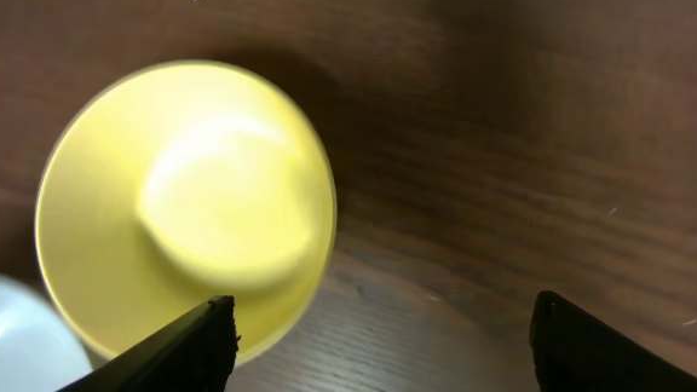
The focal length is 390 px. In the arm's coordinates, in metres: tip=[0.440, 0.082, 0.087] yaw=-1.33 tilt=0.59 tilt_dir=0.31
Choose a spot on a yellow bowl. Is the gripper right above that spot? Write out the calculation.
Yellow bowl: at (126, 281)
Where the gripper would land: (381, 272)
Gap right in the picture ≈ -0.111 m
Gap up in the picture ≈ -0.004 m
Picture right, in the arm's axes = (cos(yaw), sin(yaw)) = (cos(-1.33), sin(-1.33)) = (0.238, -0.971)
Picture up, in the arm's axes = (-sin(yaw), cos(yaw)) = (0.971, 0.238)
Move = gap right × picture right + gap up × picture up = -0.111 × (0.238, -0.971) + (-0.004) × (0.971, 0.238) = (-0.030, 0.107) m
New position = tip + move = (0.440, 0.082) + (-0.030, 0.107) = (0.410, 0.189) m
Length of the move = √((-0.030)² + 0.107²) = 0.111 m
Lined up (within 0.02 m)? 0.111 ≥ 0.02, so no
